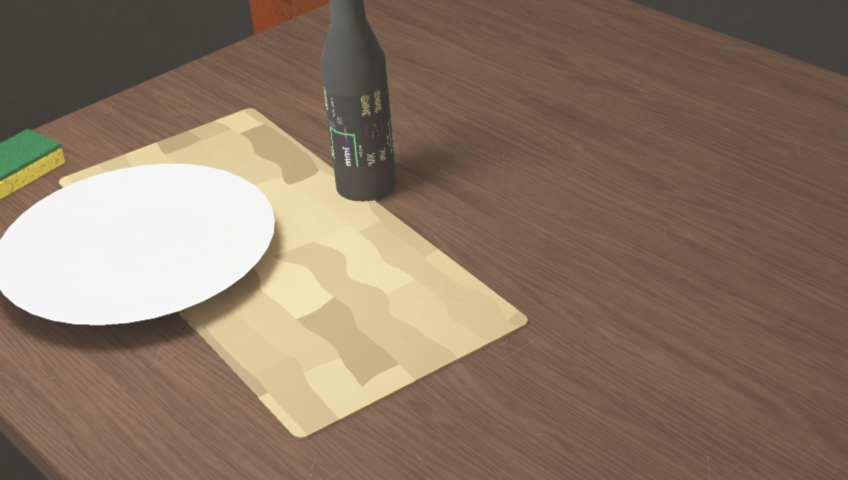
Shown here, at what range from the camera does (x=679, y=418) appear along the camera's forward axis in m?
0.99

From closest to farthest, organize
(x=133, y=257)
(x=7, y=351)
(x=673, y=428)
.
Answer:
(x=673, y=428)
(x=7, y=351)
(x=133, y=257)

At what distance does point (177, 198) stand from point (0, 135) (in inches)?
81.44

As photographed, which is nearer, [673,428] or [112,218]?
[673,428]

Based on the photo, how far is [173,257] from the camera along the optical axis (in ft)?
3.92

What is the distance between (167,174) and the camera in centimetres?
128.6

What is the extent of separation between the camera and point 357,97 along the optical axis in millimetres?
1193

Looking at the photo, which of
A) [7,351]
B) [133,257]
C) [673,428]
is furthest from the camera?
[133,257]

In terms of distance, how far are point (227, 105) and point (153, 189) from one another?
0.644 feet

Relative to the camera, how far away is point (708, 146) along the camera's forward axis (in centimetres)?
130.4

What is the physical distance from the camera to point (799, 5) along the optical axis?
3465 millimetres

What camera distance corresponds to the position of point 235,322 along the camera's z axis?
1116mm

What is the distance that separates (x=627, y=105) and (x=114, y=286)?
568 millimetres

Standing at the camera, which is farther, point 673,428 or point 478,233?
point 478,233

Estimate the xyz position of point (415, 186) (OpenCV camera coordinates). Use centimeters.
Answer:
(-0.8, -5.2, 127.9)

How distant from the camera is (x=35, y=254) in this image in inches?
47.27

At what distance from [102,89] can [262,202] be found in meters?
2.24

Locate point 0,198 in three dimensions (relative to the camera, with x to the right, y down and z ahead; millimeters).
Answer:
(-424, -42, 1306)

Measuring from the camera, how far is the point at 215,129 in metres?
1.39

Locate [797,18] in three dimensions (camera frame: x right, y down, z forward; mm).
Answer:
(973, -577, 3403)

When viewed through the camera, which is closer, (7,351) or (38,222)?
(7,351)

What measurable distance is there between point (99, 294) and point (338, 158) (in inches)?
10.08

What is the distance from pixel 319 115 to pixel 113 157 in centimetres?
22.2
